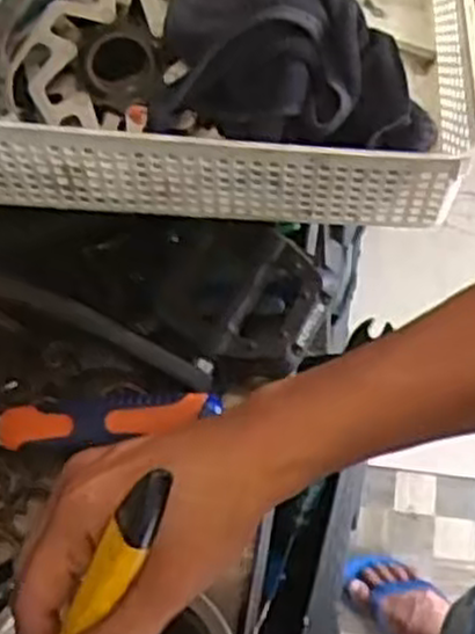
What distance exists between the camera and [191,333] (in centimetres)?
58.5

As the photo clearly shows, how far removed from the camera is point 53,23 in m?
0.573

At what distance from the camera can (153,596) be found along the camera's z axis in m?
0.377

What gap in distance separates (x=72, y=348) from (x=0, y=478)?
0.315ft

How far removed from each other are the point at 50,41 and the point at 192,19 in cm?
9.4

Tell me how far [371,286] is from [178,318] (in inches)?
41.73

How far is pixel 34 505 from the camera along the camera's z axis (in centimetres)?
57.4

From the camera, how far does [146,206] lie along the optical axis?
1.817 ft

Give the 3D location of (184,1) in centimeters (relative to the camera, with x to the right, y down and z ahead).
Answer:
(-3.3, -20.1, 55.4)

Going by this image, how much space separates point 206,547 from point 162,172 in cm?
23.1

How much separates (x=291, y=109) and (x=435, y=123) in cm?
11.7

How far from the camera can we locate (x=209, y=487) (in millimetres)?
385

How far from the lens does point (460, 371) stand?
15.38 inches

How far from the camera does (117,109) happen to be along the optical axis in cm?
56.2

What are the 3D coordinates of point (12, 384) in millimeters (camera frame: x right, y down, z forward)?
(-153, 45, 611)

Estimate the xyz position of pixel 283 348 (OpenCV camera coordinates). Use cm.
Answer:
(3.0, 2.0, 57.8)

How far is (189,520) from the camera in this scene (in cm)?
37.7
